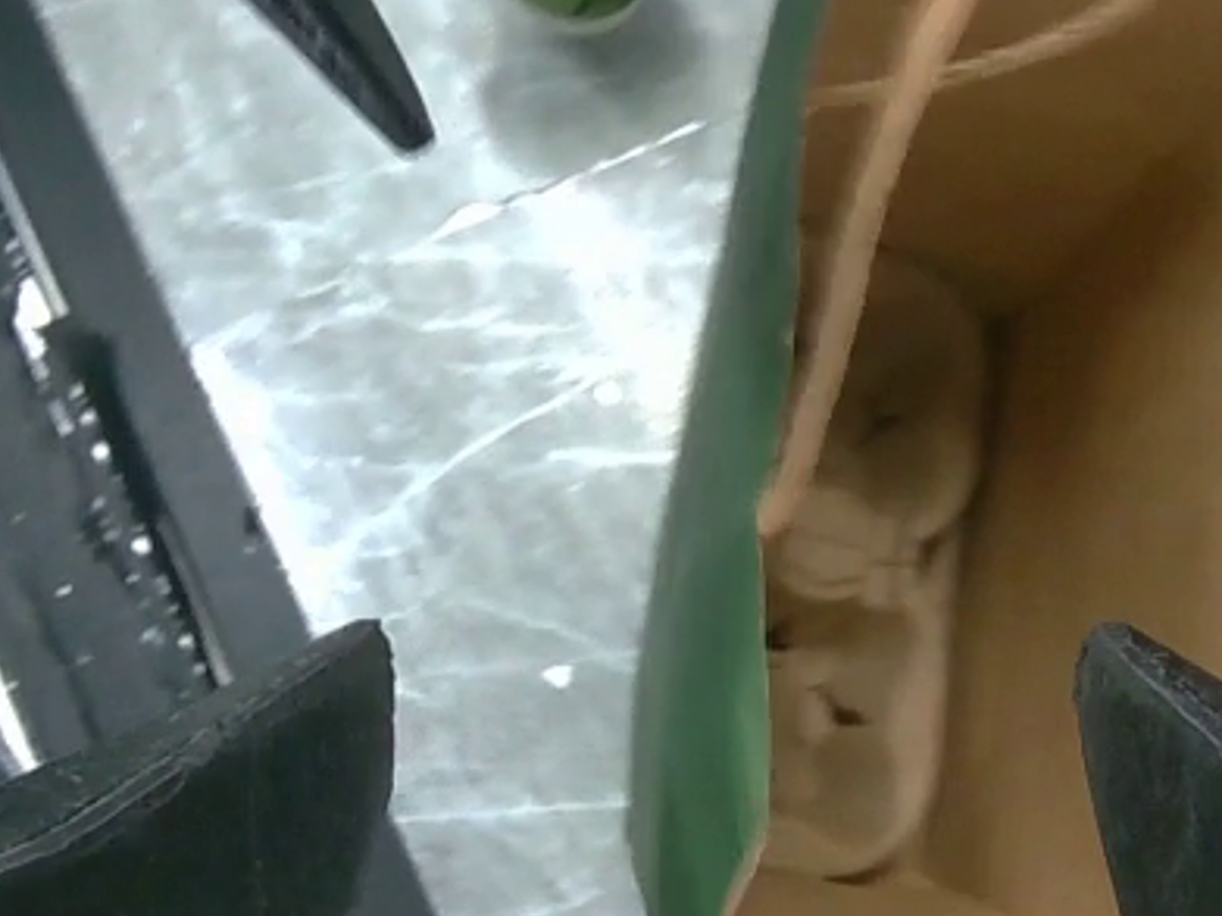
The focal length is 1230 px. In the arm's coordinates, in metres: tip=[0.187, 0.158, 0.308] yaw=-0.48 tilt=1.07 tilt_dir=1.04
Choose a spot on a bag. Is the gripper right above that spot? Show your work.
Bag: pixel (1101, 161)
Where the gripper would land: (697, 710)
Error right in the image: about 0.105 m
Error up in the image: about 0.145 m
Image right, in the arm's axes = (cos(yaw), sin(yaw)) = (cos(-0.48), sin(-0.48)) = (0.887, -0.462)
Image up, in the arm's axes = (-sin(yaw), cos(yaw)) = (0.462, 0.887)
Move = error right * image right + error up * image up = 0.105 * (0.887, -0.462) + 0.145 * (0.462, 0.887) = (0.160, 0.080) m
Goal = tip + move = (0.187, 0.158) + (0.160, 0.080) = (0.347, 0.238) m
Distance to move = sqrt(0.160^2 + 0.080^2) = 0.179 m
Lined up (within 0.02 m)? 0.179 >= 0.02, so no
